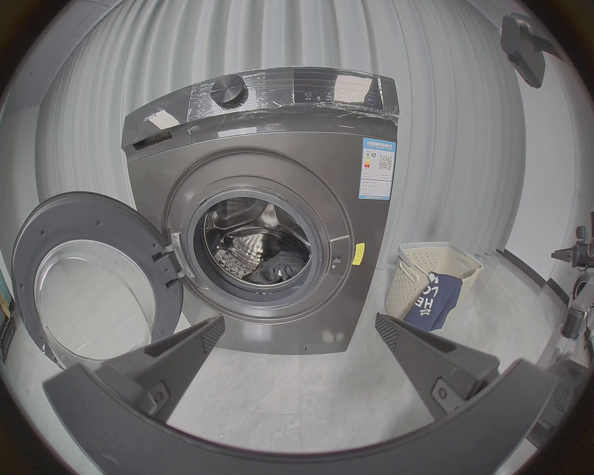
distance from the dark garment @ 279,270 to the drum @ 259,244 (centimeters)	25
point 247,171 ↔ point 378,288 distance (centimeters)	93
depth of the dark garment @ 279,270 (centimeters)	49
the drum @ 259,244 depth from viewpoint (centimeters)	70
